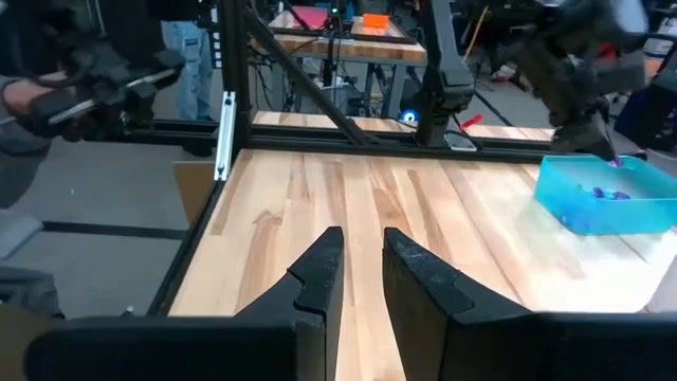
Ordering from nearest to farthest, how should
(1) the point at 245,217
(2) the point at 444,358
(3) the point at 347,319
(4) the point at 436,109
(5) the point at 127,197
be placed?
(2) the point at 444,358 < (3) the point at 347,319 < (1) the point at 245,217 < (4) the point at 436,109 < (5) the point at 127,197

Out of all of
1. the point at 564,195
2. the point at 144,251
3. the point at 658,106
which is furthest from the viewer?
the point at 658,106

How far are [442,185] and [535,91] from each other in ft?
0.644

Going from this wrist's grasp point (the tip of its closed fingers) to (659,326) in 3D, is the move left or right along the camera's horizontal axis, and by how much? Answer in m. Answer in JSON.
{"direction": "right", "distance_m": 0.024}

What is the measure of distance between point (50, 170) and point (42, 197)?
311mm

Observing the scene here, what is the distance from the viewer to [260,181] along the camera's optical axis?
1.806 feet

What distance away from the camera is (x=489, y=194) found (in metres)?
0.572

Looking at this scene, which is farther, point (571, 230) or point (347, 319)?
point (571, 230)

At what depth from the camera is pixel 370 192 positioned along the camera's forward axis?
55.1cm

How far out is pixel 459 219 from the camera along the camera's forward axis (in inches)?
19.89

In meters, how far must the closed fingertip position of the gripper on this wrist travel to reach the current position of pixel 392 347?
0.257

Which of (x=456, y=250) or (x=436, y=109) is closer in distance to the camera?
(x=456, y=250)

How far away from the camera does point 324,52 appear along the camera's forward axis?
155.7 centimetres

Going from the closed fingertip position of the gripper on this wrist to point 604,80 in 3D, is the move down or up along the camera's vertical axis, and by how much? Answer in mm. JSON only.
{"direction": "up", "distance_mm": 152}

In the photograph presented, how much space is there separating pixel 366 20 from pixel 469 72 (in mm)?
1506

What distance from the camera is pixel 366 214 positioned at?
1.643 feet

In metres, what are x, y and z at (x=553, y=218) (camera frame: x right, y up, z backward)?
(0.333, -0.044, -0.526)

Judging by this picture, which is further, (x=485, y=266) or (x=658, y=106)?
(x=658, y=106)

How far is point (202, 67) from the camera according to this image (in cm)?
170.4

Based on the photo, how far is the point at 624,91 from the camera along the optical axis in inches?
16.37

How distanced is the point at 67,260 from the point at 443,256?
5.587ft

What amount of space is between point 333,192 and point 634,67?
0.410 metres

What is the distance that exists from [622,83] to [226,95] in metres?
0.556

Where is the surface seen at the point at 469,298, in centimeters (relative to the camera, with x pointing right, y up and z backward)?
(2.5, -2.0, -6.4)

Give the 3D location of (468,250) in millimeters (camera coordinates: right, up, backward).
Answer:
(171, -79, -450)

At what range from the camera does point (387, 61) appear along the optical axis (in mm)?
1568

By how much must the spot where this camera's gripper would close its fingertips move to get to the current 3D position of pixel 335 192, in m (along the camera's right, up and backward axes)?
(-0.013, 0.015, -0.434)
